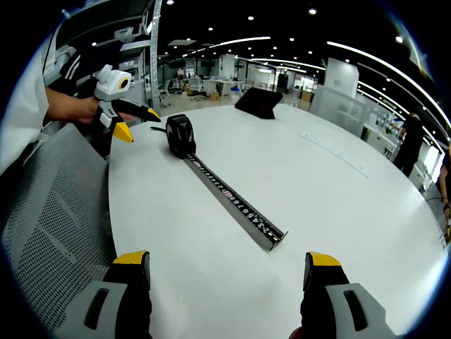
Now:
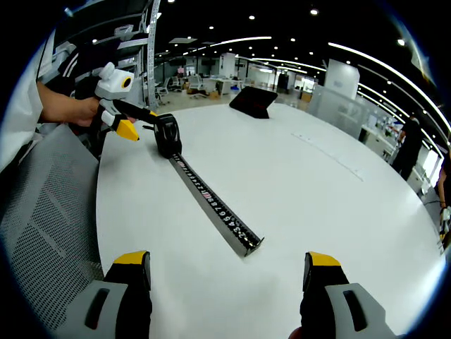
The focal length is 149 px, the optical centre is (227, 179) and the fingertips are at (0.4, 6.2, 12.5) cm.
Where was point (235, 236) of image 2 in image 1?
[260, 232]
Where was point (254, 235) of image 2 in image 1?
[278, 230]
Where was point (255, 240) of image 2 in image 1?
[279, 234]
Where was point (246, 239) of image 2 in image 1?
[270, 233]
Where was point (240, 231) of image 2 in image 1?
[264, 226]
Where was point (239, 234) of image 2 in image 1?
[264, 230]
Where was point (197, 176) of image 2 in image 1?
[215, 176]
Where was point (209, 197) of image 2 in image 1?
[230, 195]
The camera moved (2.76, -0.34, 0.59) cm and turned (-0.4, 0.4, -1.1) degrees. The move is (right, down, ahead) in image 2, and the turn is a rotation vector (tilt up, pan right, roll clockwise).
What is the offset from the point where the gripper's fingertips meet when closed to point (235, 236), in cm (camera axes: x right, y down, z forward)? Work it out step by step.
Same point in image 1: (260, 232)
Lens distortion: small
With the camera's turn undone = (260, 232) rotated by (0.4, -0.4, 1.1) degrees = (258, 231)
Parallax in x = 258 - 235 = 23 px
Pixels from centre = 258 - 227 = 31 px
Depth = (focal length × move right - pixels from centre × move ahead) / parallax = (149 × 2.76 - 31 × 0.59) / 23 = (411.24 - 18.29) / 23 = 392.95 / 23 = 17.1 cm
Right of the camera ≈ 0.9 cm
Down from the camera ≈ 6.9 cm
Offset = (right, down, depth) - fingertips = (0.9, 6.9, 17.1) - (0.4, 6.2, 12.5) = (0.5, 0.7, 4.6) cm
Is that point where the fingertips would close? no
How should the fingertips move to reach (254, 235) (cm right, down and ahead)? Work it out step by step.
Same point in image 1: (278, 230)
Lens distortion: too large to triangulate
Depth by eye ≈ 16.4 cm
Right of the camera ≈ 3.1 cm
Down from the camera ≈ 6.6 cm
Offset = (right, down, depth) - fingertips = (3.1, 6.6, 16.4) - (0.4, 6.2, 12.5) = (2.7, 0.4, 3.9) cm
Is that point where the fingertips would close? no
